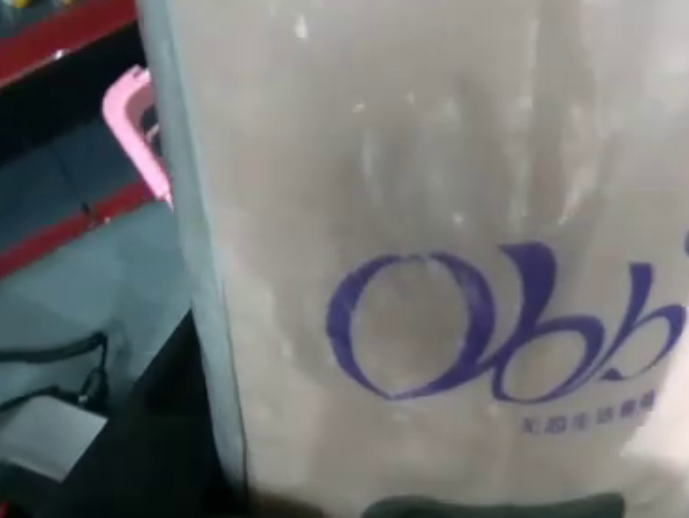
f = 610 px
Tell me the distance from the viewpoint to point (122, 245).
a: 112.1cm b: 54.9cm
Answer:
a: 112.1cm
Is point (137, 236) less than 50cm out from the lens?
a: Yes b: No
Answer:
b: No
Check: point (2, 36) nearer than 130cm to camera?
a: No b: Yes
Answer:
b: Yes
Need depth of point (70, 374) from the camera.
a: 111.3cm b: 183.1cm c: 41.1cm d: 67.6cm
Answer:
a: 111.3cm
